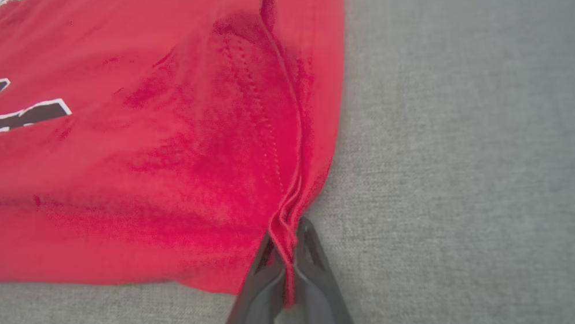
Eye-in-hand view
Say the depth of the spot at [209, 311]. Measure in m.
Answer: about 0.099 m
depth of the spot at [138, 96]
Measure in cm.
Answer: about 14.2 cm
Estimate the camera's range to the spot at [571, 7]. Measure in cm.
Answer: about 11.0 cm
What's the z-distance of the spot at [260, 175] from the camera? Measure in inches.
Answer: about 4.3 in
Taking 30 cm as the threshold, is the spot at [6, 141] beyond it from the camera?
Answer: no
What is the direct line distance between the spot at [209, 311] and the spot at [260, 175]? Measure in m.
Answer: about 0.054 m
